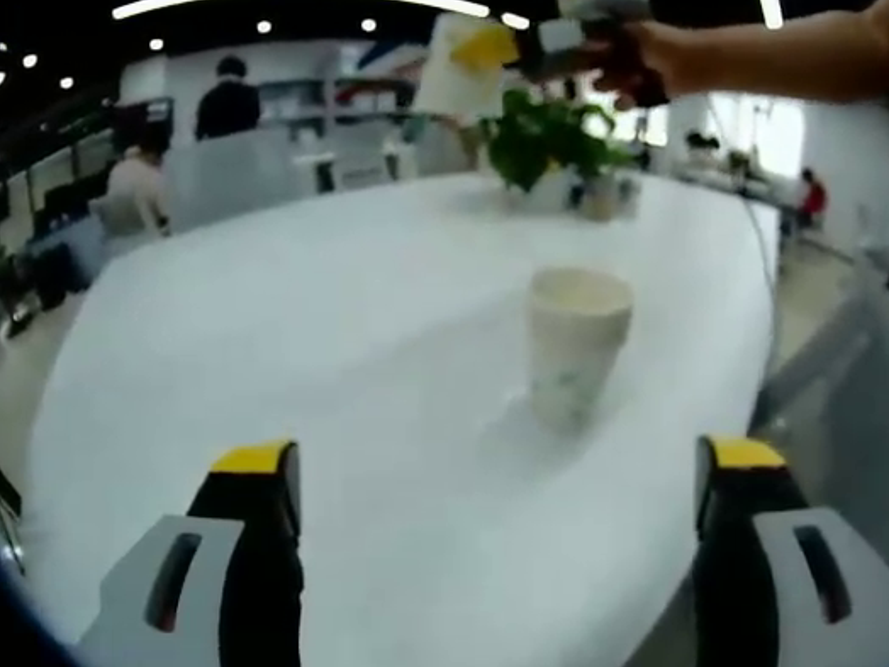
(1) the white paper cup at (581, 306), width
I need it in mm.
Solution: About 58 mm.
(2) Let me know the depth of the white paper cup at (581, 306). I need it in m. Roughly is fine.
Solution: Roughly 0.23 m from the viewpoint.
